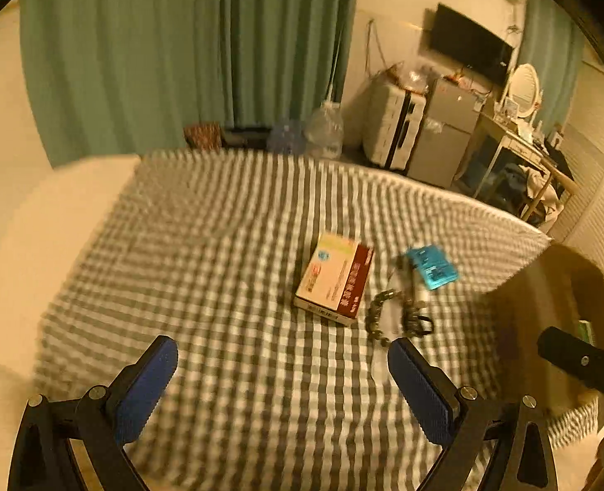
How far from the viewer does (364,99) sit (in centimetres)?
167.8

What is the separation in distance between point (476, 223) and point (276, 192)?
398 mm

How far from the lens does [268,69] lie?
1.60 m

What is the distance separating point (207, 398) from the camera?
0.21 meters

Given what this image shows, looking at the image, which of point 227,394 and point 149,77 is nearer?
point 227,394

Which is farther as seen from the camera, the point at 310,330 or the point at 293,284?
the point at 293,284

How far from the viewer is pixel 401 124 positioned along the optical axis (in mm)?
1419

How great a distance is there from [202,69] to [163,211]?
1.53 m

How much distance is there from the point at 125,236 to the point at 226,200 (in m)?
0.17

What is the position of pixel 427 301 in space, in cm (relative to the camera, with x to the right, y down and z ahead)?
(16.5, 7.0, 30.1)

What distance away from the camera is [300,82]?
65.71 inches

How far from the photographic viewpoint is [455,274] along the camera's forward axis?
0.34m

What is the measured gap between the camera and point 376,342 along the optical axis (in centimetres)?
27.6

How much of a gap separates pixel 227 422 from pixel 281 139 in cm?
155.9

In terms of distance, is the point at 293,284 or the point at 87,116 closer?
the point at 293,284

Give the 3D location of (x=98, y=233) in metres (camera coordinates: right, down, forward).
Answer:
(-0.326, -0.027, 0.318)

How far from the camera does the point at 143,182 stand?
0.39 metres
